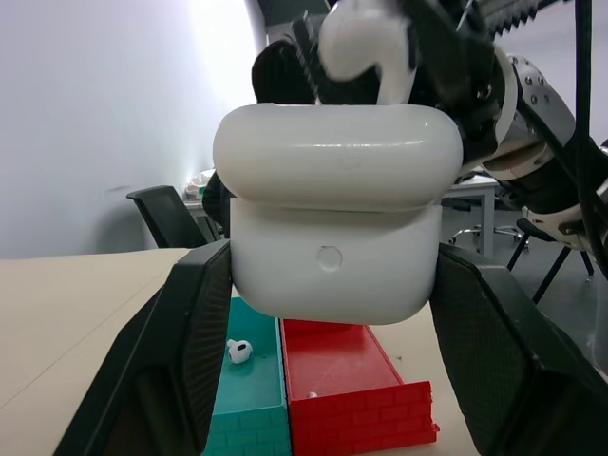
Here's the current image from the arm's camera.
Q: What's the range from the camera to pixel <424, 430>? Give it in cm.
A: 21.2 cm
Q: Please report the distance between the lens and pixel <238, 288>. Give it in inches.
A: 3.8 in
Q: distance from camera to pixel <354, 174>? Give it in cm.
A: 7.4 cm
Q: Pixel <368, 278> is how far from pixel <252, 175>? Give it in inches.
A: 1.4 in
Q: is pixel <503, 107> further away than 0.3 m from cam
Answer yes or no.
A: no
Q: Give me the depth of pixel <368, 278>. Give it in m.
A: 0.085 m
